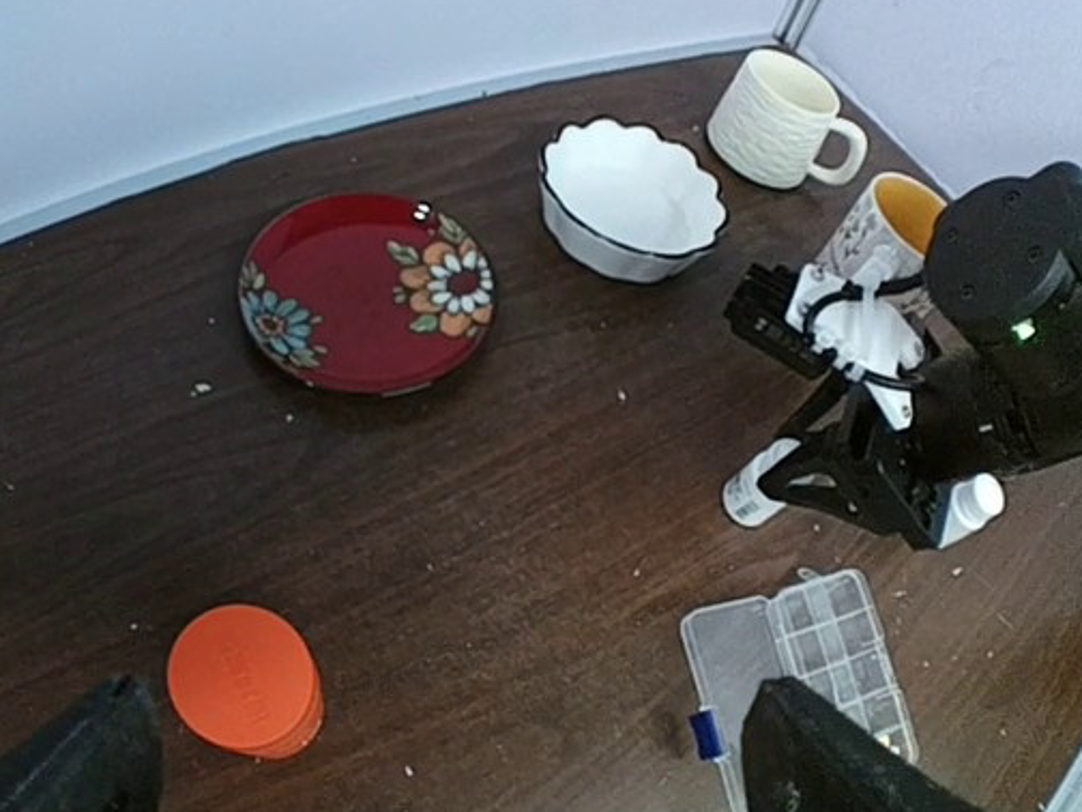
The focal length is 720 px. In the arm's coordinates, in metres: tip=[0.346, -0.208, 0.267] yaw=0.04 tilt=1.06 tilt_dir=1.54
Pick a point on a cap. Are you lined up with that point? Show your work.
Cap: at (243, 671)
Where the gripper would land if lowered vertically: (386, 785)
Offset right in the picture ~ -0.055 m
Offset up in the picture ~ 0.032 m
Picture right, in the arm's axes = (cos(yaw), sin(yaw)) = (cos(0.04), sin(0.04)) = (0.999, 0.040)
Picture up, in the arm's axes = (-sin(yaw), cos(yaw)) = (-0.040, 0.999)
Move = offset right * picture right + offset up * picture up = -0.055 * (0.999, 0.040) + 0.032 * (-0.040, 0.999) = (-0.056, 0.030) m
New position = tip + move = (0.346, -0.208) + (-0.056, 0.030) = (0.290, -0.178) m
Length of the move = sqrt((-0.056)**2 + 0.030**2) = 0.064 m
Lined up (within 0.02 m)? 0.064 >= 0.02, so no
